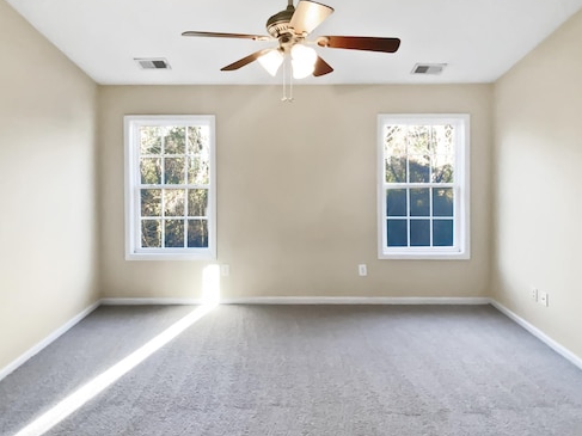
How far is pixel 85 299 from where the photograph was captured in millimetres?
3879

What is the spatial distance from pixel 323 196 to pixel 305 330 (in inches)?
61.4

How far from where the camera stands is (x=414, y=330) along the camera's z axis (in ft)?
11.3

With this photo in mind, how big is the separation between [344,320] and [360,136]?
2058 millimetres

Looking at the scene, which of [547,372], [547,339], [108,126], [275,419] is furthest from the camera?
[108,126]

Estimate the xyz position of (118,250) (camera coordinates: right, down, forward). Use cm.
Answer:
(-198, 37, 425)

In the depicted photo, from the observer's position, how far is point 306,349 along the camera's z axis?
300 cm

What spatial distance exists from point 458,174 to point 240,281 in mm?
2802

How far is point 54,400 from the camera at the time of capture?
2.22 metres

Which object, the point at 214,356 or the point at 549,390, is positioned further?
the point at 214,356

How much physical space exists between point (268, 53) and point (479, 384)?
8.30ft

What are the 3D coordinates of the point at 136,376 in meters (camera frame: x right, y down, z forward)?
(-1.06, 1.10, 2.52)

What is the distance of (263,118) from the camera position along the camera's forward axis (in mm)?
4276

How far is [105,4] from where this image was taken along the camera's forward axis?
270cm

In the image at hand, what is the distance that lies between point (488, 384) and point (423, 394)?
19.5 inches

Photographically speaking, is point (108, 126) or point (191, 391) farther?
point (108, 126)

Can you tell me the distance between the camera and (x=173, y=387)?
2.38 m

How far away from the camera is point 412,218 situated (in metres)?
4.42

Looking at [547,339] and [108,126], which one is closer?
[547,339]

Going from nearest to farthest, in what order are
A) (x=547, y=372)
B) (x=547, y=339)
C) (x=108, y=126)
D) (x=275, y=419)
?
(x=275, y=419) → (x=547, y=372) → (x=547, y=339) → (x=108, y=126)

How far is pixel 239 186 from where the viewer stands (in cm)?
427

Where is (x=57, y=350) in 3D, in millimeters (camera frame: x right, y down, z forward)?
(-1898, 1082, 2981)

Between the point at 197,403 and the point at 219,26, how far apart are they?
2.74 meters
